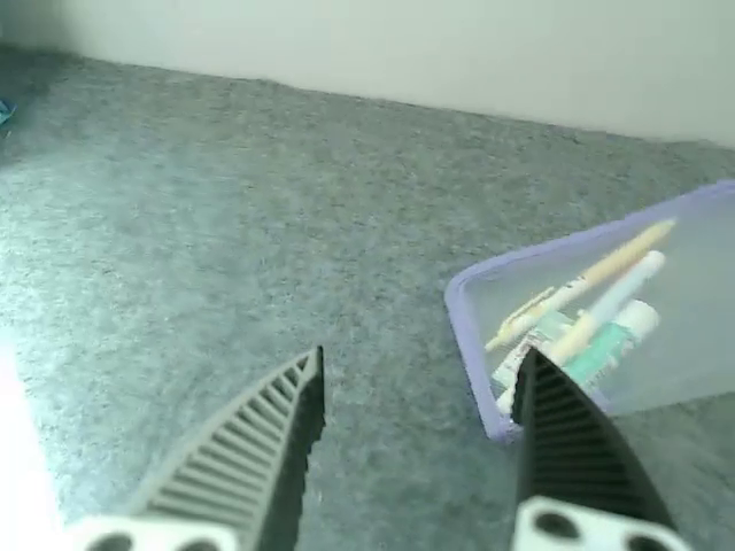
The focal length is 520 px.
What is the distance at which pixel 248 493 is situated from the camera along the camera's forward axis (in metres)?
0.08

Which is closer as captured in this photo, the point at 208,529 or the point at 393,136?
the point at 208,529

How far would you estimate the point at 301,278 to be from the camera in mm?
349

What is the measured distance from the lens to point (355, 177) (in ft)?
1.38

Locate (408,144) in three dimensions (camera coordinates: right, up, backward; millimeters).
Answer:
(37, 115, -454)

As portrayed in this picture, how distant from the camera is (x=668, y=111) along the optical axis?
1.575 ft

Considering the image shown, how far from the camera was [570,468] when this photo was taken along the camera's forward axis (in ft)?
0.29

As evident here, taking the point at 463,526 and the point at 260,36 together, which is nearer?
the point at 463,526

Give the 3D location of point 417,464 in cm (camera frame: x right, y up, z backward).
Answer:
(2.8, -10.2, -28.2)

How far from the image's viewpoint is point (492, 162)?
45.1cm

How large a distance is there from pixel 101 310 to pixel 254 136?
0.642ft

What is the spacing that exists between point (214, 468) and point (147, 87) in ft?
1.49

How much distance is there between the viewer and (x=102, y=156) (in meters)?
0.40

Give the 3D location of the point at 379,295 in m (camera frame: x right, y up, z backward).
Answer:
(0.009, -0.013, -0.348)

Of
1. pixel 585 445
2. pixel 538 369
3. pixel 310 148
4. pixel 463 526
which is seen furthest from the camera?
pixel 310 148

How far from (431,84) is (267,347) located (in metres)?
0.30

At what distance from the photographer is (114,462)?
0.27 metres

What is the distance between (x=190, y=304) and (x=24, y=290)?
99 millimetres

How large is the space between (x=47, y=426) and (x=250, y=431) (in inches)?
9.04

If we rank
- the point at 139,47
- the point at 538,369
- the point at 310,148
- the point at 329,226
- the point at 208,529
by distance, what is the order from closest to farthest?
1. the point at 208,529
2. the point at 538,369
3. the point at 329,226
4. the point at 310,148
5. the point at 139,47

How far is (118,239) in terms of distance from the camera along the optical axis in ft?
1.15

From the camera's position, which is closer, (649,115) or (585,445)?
(585,445)

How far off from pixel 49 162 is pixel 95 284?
128 mm
